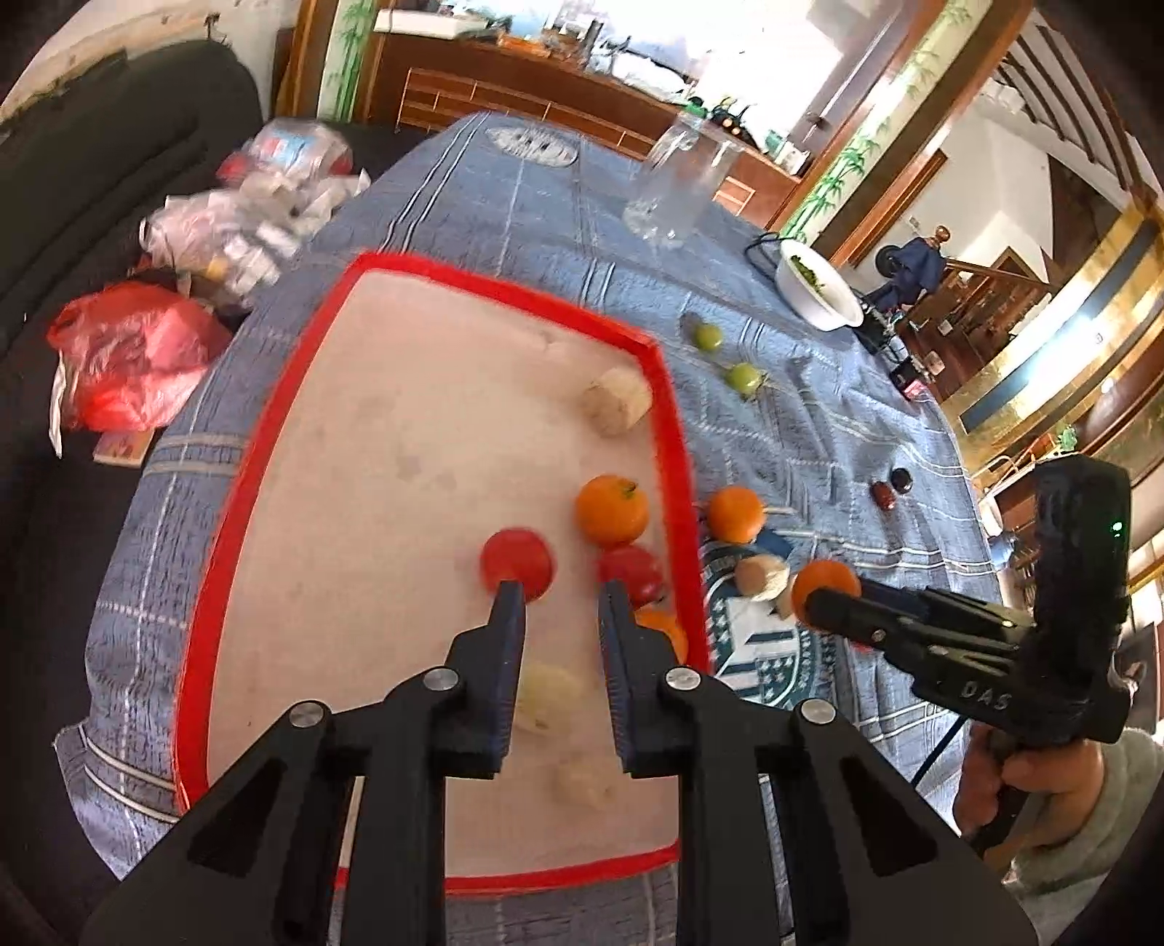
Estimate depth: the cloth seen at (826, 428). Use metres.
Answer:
It's 0.357 metres away.
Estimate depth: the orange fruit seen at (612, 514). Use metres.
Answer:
It's 0.205 metres away.
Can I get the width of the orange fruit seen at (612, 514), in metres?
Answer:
Just about 0.035 metres.
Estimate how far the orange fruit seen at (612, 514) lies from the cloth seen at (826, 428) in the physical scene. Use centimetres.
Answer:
Looks like 27.4 centimetres.
